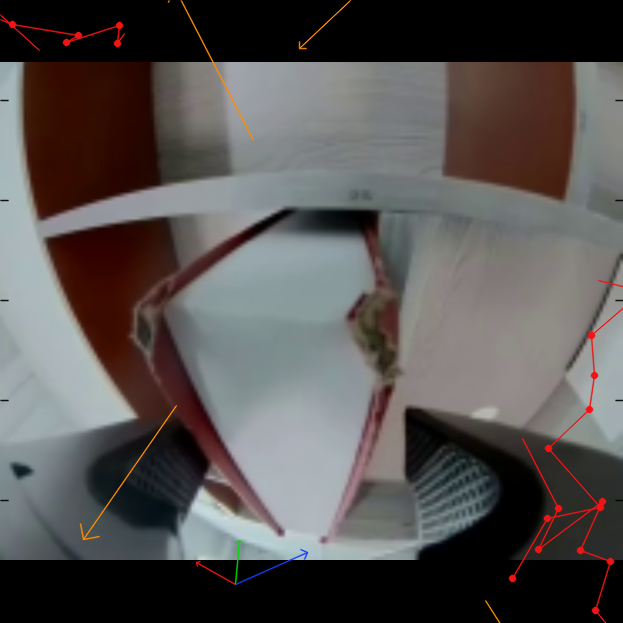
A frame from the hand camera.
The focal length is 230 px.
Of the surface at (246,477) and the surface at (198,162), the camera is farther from the surface at (198,162).
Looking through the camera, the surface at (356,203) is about 0.06 metres away.
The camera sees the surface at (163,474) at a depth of 0.05 metres.
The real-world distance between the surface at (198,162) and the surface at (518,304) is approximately 0.36 metres.
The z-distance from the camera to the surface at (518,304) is 0.20 metres.
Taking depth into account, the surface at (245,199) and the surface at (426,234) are 0.17 metres apart.
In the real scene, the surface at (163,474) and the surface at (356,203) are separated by 0.10 metres, point to point.
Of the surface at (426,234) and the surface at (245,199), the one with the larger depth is the surface at (426,234).
